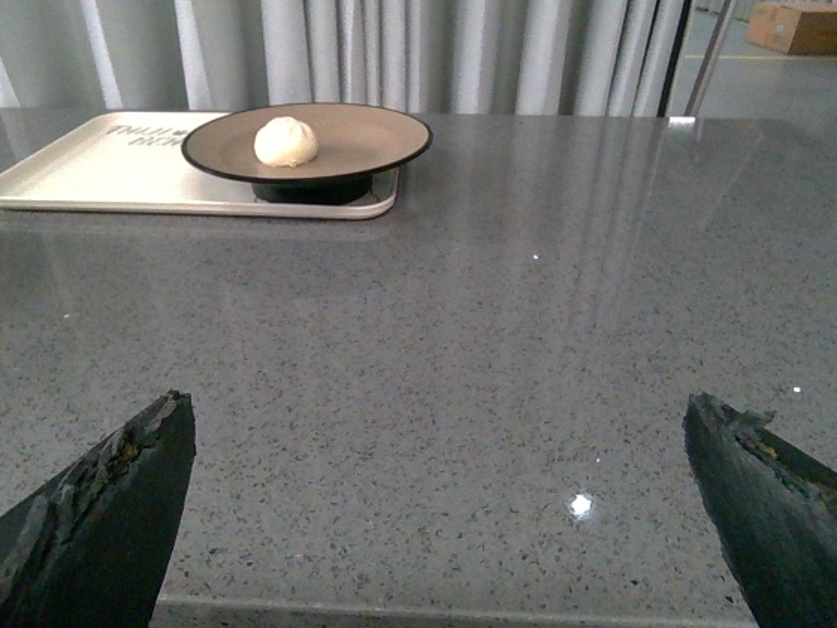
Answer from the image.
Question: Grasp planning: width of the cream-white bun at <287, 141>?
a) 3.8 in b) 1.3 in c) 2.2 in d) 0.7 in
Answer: c

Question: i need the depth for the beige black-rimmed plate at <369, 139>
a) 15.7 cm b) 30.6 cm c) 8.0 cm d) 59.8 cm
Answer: d

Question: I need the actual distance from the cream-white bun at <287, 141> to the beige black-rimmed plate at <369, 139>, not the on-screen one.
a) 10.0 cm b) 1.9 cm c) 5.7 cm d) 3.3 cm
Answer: a

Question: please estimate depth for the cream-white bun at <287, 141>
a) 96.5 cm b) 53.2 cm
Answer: b

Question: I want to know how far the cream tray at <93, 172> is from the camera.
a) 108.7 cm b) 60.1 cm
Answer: b

